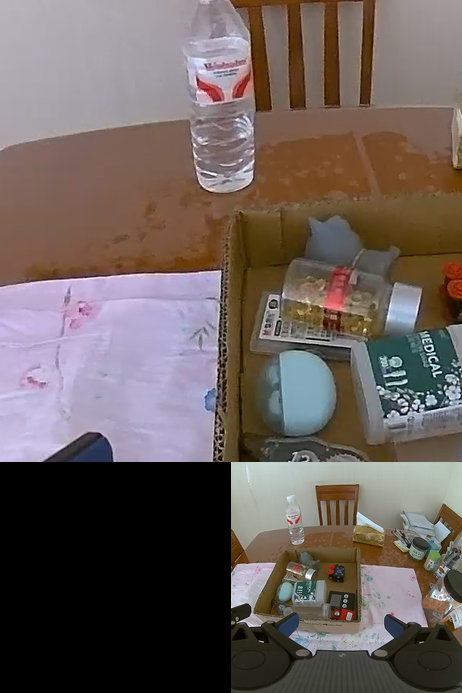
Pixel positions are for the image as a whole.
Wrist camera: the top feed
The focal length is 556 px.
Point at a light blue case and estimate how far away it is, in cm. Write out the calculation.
Position in the image: (297, 390)
Edge pixels: (255, 393), (336, 393)
Apparent size = 336 − 255 = 81 px
True size ≈ 5.2 cm
Depth = focal length × true size / apparent size = 556 × 5.2 / 81 = 35.7 cm
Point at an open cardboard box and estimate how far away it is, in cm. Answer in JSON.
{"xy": [380, 214], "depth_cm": 43.5}
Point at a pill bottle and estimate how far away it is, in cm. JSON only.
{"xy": [351, 296], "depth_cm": 36.1}
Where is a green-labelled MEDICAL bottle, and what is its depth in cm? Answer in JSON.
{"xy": [426, 381], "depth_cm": 32.2}
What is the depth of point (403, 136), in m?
0.635
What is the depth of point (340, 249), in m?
0.414
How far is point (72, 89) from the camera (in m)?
1.251
